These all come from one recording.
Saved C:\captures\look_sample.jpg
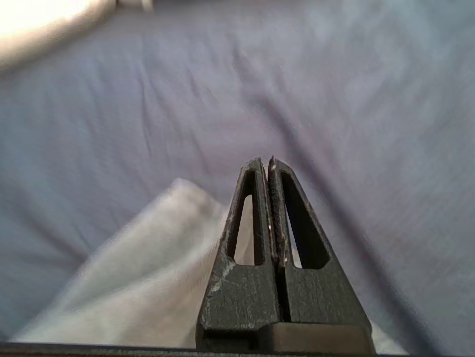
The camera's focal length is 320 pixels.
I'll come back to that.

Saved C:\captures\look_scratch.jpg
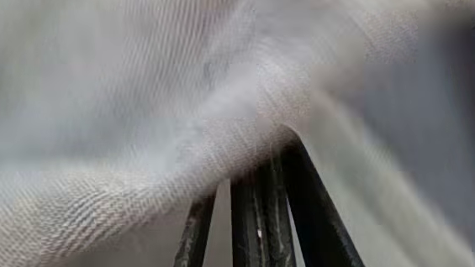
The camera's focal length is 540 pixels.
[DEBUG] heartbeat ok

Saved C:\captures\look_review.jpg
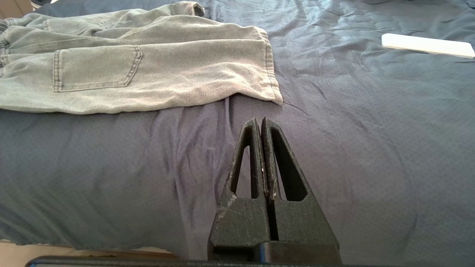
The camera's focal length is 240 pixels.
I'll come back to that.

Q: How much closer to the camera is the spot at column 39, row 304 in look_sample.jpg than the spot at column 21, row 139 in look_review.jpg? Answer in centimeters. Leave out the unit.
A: 6.5
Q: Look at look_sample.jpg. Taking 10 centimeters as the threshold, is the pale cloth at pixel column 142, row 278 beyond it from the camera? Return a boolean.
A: True
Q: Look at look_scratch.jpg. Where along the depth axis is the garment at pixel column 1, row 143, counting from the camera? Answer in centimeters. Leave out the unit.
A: 18.6
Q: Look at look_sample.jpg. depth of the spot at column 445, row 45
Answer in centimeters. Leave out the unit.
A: 42.1
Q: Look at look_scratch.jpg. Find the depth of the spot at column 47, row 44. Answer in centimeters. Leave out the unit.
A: 19.8
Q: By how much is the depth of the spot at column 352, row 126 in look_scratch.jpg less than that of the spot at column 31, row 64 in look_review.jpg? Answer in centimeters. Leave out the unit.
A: 23.0
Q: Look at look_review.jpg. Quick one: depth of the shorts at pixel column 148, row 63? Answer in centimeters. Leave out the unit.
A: 46.2
